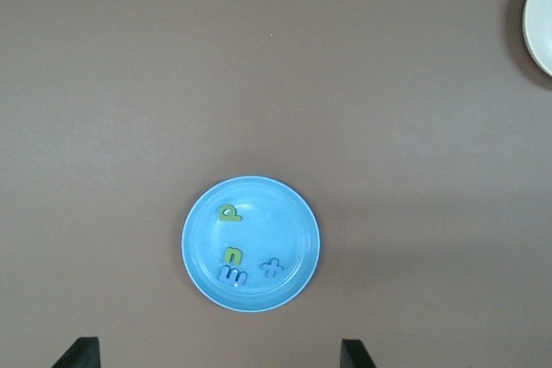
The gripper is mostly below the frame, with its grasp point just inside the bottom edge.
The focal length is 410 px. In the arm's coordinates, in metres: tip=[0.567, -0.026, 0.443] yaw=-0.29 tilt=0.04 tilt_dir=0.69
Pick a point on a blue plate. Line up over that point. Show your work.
Blue plate: pixel (250, 239)
Going straight down, the gripper lands at: (232, 233)
Error right in the picture ≈ 0.026 m
Error up in the picture ≈ -0.010 m
Picture right, in the arm's axes = (cos(yaw), sin(yaw)) = (cos(-0.29), sin(-0.29)) = (0.958, -0.286)
Picture up, in the arm's axes = (-sin(yaw), cos(yaw)) = (0.286, 0.958)
Move = error right × picture right + error up × picture up = 0.026 × (0.958, -0.286) + (-0.010) × (0.286, 0.958) = (0.022, -0.017) m
New position = tip + move = (0.567, -0.026) + (0.022, -0.017) = (0.589, -0.043) m
Length of the move = √(0.022² + (-0.017)²) = 0.028 m
Lined up before the move (within 0.02 m)? 0.028 ≥ 0.02, so no
